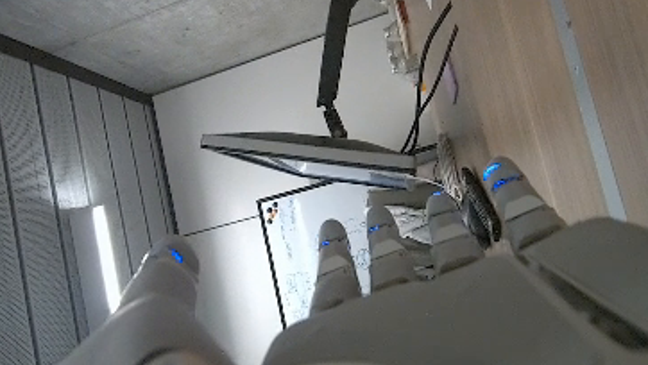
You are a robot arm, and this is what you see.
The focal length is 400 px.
Input: Given 0.8 metres, is the spot at (22,194) nearer the camera than that? True or false?
Output: false
Input: Along the viewing direction, how far away is the spot at (391,129)?
Output: about 2.29 metres
Input: Distance from camera to the spot at (226,142): does it exceed 0.4 metres? True or false?
Output: true
Input: what depth is the spot at (72,11) at
Output: about 1.59 metres
Input: Now find how far the spot at (72,11) is from the spot at (204,204).
Output: about 1.24 metres
